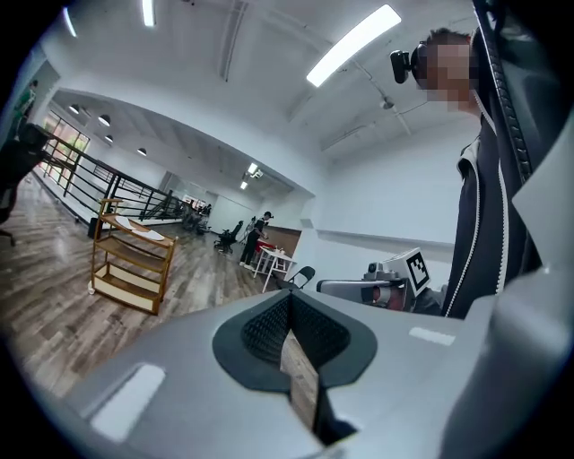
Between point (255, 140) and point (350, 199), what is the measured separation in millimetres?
1863

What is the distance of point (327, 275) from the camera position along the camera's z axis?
2.05 metres

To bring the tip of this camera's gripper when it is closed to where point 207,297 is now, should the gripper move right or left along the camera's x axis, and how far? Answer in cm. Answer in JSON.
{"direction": "left", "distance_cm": 103.5}

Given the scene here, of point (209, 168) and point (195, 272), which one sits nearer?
point (195, 272)

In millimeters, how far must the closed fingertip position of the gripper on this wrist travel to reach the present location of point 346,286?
102

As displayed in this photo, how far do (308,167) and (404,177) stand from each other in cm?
166.8

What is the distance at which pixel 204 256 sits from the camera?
2.82 m

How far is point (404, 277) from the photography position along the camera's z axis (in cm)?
16.1

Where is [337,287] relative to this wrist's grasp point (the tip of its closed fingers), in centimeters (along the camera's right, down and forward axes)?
(6.1, 3.5, 6.4)

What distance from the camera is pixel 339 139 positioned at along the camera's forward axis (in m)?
2.12

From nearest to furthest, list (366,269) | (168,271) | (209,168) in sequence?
(168,271) < (366,269) < (209,168)

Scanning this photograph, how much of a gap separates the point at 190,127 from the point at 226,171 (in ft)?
12.26

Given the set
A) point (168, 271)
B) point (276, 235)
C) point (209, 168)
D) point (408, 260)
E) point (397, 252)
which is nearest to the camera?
point (408, 260)

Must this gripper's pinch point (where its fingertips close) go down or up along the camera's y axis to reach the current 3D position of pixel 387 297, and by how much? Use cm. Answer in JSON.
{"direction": "down", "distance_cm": 5.5}

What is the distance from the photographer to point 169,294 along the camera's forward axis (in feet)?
3.61

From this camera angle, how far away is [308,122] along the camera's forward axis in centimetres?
222.8

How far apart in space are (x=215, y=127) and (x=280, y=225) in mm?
3080

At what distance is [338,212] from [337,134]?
1.51 meters

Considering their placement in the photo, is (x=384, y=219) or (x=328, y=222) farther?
(x=328, y=222)

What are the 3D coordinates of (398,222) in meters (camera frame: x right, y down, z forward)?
(1.254, -0.024, 1.287)

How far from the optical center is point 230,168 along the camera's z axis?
16.683 ft

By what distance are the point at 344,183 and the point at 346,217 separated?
695 mm

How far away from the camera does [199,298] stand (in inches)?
52.89

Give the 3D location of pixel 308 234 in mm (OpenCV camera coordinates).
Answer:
(405, 187, 2628)

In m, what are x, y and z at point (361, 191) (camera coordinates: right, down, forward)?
(1.126, -0.515, 1.889)

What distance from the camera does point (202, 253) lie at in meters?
2.97

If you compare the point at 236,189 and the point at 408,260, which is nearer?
the point at 408,260
